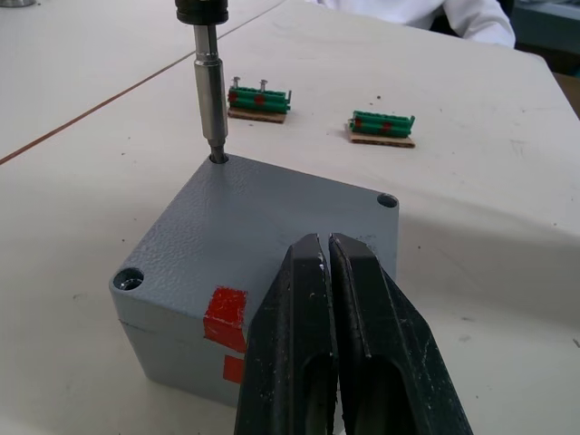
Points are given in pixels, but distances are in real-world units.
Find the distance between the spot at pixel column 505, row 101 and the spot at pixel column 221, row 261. About 397 mm
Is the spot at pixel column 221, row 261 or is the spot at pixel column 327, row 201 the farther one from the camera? The spot at pixel column 327, row 201
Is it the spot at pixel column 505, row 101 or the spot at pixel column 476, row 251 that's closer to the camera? The spot at pixel column 476, row 251
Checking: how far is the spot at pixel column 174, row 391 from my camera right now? About 124 mm
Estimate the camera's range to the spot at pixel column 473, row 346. About 155 mm
